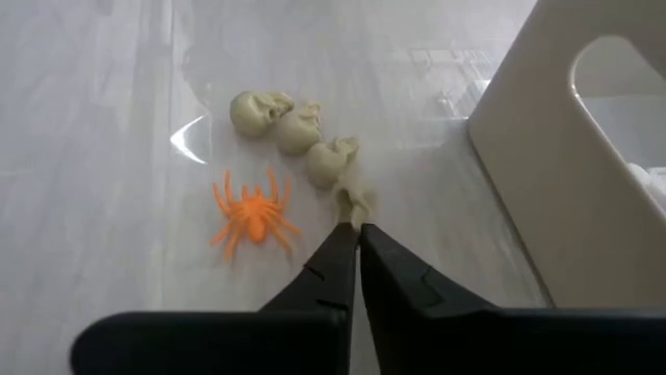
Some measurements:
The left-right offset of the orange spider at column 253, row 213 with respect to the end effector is 3.7 centimetres to the left.
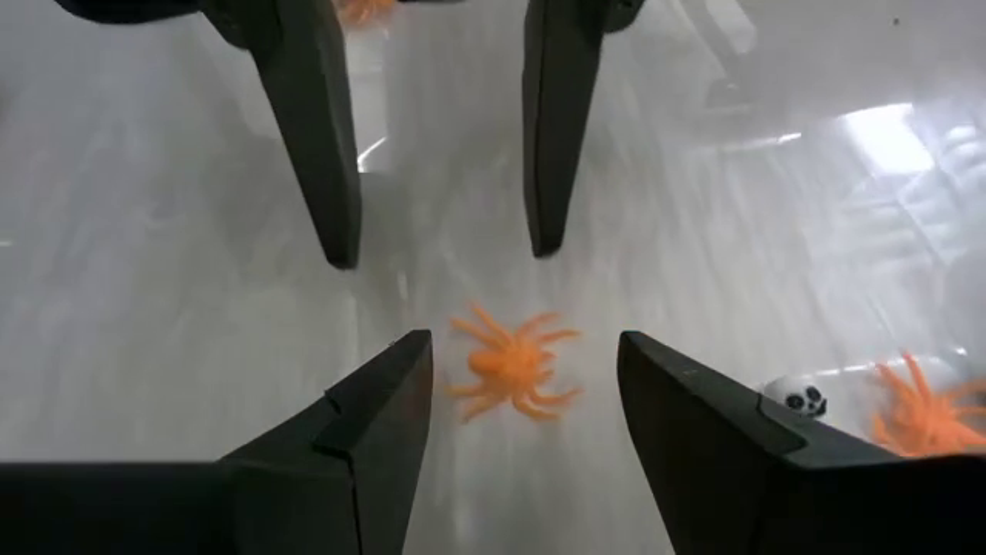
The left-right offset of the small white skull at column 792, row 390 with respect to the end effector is 5.5 centimetres to the right.
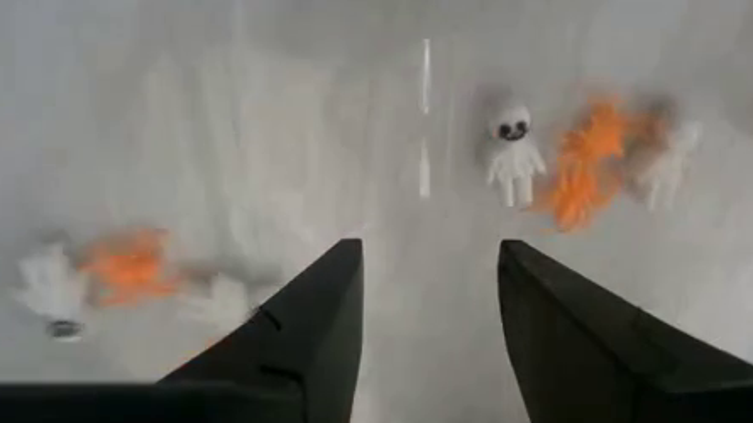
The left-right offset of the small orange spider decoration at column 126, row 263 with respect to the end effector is 9.7 centimetres to the left.
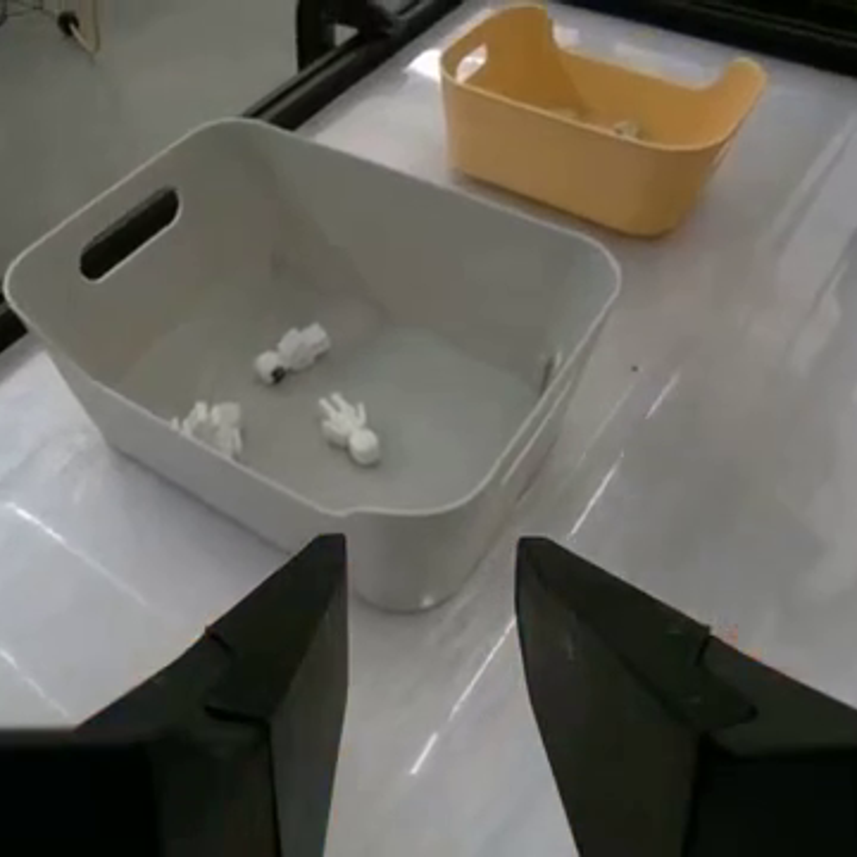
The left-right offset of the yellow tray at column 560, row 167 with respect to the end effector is 8.8 centimetres to the right.
